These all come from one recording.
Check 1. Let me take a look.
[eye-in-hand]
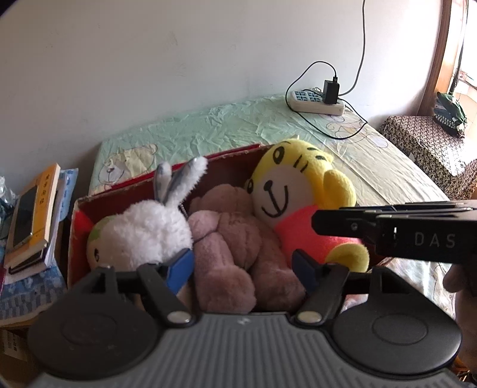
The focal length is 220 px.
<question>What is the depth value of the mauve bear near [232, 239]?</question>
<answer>The scene depth at the mauve bear near [232, 239] is 183 millimetres.</answer>
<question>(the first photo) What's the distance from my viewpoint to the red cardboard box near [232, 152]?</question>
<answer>The red cardboard box near [232, 152] sits 255 millimetres from the camera.</answer>
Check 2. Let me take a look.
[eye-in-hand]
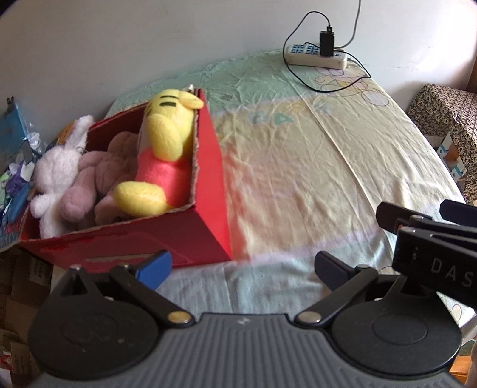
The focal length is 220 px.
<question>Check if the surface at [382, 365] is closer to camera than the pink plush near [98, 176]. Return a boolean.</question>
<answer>True</answer>
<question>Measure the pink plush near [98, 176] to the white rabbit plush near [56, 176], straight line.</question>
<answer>Between the pink plush near [98, 176] and the white rabbit plush near [56, 176], the distance is 57 millimetres.</answer>
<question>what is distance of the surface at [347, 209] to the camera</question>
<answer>The depth of the surface at [347, 209] is 277 millimetres.</answer>
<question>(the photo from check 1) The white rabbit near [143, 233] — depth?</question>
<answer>In camera coordinates, the white rabbit near [143, 233] has a depth of 130 millimetres.</answer>
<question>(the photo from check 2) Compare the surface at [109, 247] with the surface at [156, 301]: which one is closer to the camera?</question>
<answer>Of the surface at [109, 247] and the surface at [156, 301], the one in front from the camera's view is the surface at [156, 301].</answer>
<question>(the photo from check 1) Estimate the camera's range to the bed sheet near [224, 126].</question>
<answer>From the lens, the bed sheet near [224, 126] is about 547 millimetres away.</answer>
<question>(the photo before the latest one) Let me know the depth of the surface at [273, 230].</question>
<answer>The surface at [273, 230] is at a depth of 211 millimetres.</answer>
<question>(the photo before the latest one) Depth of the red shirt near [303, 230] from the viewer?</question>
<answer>The scene depth at the red shirt near [303, 230] is 191 millimetres.</answer>
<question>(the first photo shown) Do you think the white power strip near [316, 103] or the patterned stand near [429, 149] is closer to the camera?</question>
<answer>From the camera's viewpoint, the closer of the white power strip near [316, 103] and the patterned stand near [429, 149] is the white power strip.</answer>
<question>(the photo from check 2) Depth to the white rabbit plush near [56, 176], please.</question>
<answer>Along the camera's viewing axis, the white rabbit plush near [56, 176] is 187 millimetres out.</answer>
